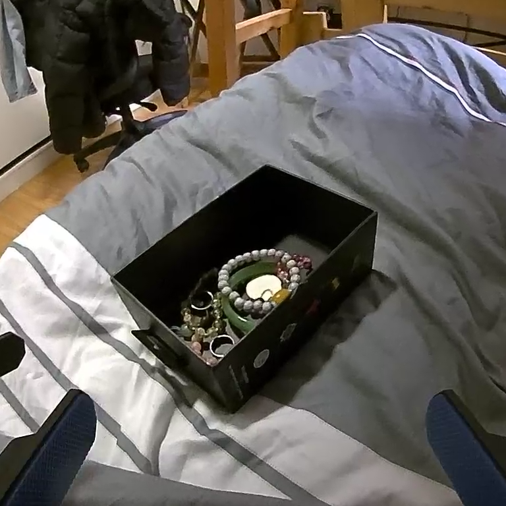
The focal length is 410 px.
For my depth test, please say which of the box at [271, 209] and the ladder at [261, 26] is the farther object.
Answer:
the ladder
